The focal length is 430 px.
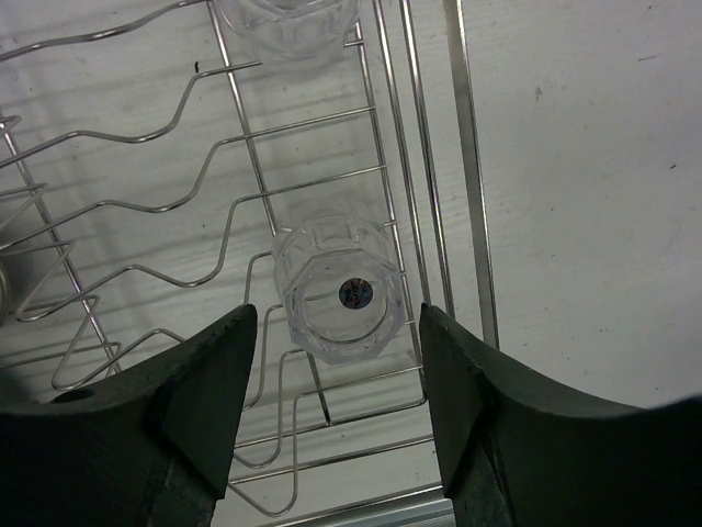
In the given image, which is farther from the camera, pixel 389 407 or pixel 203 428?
pixel 389 407

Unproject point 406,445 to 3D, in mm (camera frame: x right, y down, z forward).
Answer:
(35, 129, 309)

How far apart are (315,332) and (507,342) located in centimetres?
17.2

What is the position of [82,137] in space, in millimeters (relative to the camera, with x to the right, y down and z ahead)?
(-147, -69, 226)

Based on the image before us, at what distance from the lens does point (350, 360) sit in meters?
0.170

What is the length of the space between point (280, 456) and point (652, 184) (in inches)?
11.97

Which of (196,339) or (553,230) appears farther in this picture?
(553,230)

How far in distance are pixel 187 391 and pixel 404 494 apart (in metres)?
0.285

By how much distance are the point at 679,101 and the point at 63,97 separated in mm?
342

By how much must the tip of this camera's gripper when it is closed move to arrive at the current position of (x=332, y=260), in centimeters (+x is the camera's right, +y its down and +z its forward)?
(-0.1, -2.7, 1.0)

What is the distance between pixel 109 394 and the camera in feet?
0.254

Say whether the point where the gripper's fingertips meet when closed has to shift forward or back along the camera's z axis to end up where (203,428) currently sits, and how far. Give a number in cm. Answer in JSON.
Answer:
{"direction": "back", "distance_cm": 4.8}

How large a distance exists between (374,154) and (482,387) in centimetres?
18.3

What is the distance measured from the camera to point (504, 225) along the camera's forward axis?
0.262m

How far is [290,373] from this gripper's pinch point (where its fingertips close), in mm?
147

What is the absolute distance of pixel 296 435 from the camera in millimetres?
299

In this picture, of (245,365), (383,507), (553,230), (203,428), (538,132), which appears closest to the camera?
(203,428)

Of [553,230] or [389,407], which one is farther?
[389,407]

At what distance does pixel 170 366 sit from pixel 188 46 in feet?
0.617

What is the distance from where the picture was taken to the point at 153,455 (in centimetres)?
7.6

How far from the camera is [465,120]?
0.240m

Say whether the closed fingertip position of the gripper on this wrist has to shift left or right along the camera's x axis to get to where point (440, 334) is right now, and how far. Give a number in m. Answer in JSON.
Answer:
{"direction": "right", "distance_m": 0.031}

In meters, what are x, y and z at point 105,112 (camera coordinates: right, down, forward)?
(-0.133, -0.081, 0.223)

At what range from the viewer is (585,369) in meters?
0.301

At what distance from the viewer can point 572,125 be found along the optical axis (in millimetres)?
246

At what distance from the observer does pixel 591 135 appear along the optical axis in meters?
0.248

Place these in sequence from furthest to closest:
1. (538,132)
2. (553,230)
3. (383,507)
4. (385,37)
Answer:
(383,507), (553,230), (538,132), (385,37)
